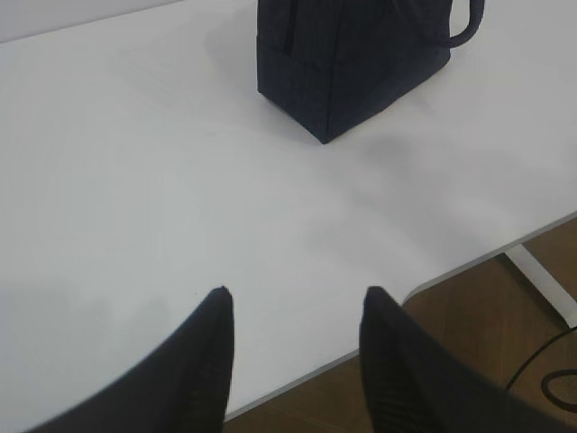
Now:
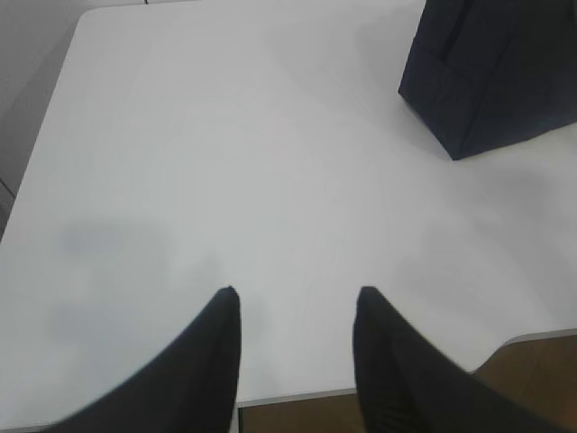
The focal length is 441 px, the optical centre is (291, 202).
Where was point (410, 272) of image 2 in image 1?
[311, 261]
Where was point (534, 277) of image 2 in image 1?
[417, 232]
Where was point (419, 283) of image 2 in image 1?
[322, 269]
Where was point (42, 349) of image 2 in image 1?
out of view
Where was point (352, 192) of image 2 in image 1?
[239, 199]
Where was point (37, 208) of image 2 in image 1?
out of view
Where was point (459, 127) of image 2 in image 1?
[320, 113]
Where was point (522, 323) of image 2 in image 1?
[417, 277]
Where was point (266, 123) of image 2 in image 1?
[132, 150]
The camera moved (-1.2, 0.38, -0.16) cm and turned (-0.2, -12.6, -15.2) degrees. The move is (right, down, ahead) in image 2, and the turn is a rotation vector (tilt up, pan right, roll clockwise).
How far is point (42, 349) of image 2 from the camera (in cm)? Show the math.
Same point in image 1: out of view, so can't triangulate
Estimated depth ~ 28.4 cm
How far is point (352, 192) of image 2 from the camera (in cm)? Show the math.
Same point in image 1: (239, 199)
Lens distortion: small
With the camera's turn undone = (239, 199) rotated by (0.2, 12.6, 15.2) degrees = (338, 197)
Parallax in x = 338 - 352 = -14 px
Pixels from centre = 338 - 291 = 47 px
Depth = (focal length * move right - pixels from centre * move ahead) / parallax = (441 * (-1.2) - 47 * (-0.16)) / (-14) = (-529.2 - (-7.52)) / (-14) = -521.68 / (-14) = 37.3 cm
